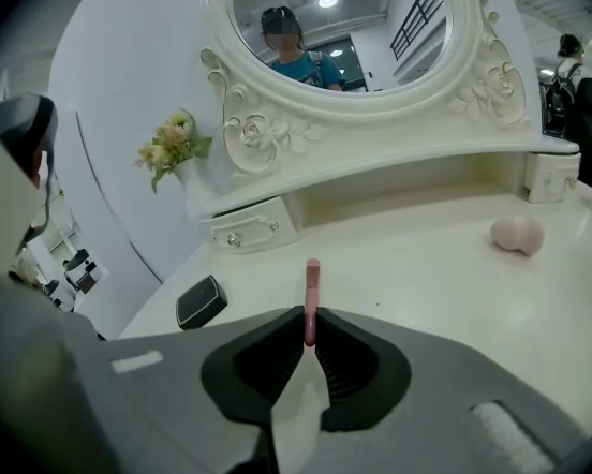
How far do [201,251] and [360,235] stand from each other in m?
0.363

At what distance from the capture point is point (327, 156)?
285mm

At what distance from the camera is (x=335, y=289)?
153 millimetres

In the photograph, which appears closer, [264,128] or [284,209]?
[284,209]

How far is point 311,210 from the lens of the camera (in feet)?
1.068

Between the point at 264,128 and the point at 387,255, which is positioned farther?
the point at 264,128

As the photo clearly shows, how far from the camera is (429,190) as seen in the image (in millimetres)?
235

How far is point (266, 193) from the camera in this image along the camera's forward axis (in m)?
0.221

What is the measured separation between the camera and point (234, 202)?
0.246 meters

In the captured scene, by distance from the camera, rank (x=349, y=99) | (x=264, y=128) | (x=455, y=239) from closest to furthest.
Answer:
(x=455, y=239), (x=349, y=99), (x=264, y=128)

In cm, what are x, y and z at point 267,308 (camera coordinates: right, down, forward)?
(-3.0, 7.5, 16.3)

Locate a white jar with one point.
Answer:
(551, 174)

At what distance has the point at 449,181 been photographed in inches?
8.92

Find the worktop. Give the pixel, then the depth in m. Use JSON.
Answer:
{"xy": [450, 281], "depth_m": 0.105}

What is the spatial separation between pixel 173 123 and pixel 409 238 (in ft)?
1.658

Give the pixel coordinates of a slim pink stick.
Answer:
[311, 289]

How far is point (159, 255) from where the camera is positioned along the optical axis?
2.621ft

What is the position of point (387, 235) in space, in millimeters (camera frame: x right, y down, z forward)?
(116, -2, 187)

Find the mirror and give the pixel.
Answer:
[331, 25]

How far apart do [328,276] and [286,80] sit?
0.319 metres

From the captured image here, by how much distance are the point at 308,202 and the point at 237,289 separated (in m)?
0.203

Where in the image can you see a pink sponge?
[517, 236]

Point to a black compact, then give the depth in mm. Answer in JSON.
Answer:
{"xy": [201, 301], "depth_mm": 179}
